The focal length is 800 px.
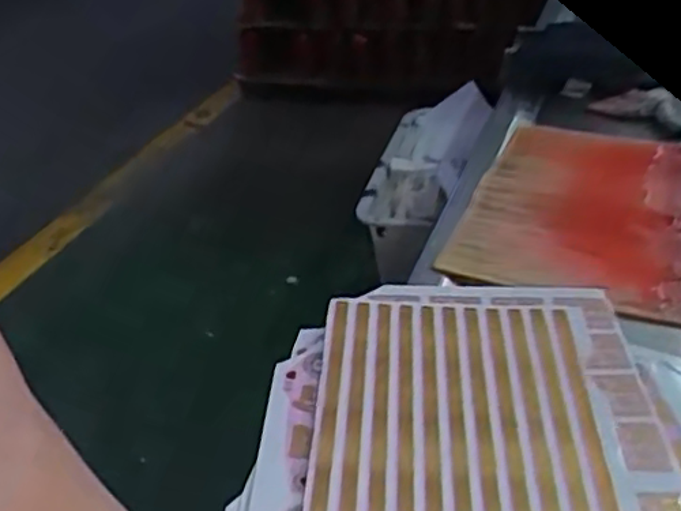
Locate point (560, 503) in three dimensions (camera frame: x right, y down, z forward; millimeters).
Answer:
(114, 128, 414)

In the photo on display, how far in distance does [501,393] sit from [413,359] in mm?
66

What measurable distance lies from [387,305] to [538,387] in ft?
0.42

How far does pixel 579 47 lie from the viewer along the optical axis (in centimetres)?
106.4

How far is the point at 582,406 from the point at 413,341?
0.12m

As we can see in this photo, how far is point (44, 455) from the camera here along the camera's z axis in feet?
0.77

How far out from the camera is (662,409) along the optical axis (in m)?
0.49

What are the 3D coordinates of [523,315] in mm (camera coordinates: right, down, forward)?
(129, 42, 566)

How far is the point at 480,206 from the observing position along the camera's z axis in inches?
28.12

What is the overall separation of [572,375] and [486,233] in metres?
0.21

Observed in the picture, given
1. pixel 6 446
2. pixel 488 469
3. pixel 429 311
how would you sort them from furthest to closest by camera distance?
pixel 429 311
pixel 488 469
pixel 6 446

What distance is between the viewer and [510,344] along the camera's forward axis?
0.54m

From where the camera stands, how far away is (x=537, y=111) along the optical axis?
39.19 inches

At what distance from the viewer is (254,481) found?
0.43 m

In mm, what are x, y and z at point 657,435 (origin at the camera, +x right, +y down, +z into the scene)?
(183, 104, 465)

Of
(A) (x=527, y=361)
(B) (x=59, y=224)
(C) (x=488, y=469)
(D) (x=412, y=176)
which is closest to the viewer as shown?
(C) (x=488, y=469)

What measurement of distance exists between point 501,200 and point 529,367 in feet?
0.83

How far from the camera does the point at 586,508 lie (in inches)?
16.41

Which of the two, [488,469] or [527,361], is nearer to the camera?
[488,469]

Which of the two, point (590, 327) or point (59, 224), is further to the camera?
point (59, 224)

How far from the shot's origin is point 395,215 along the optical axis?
5.422 feet

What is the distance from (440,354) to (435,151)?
1681mm

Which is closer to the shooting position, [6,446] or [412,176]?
[6,446]
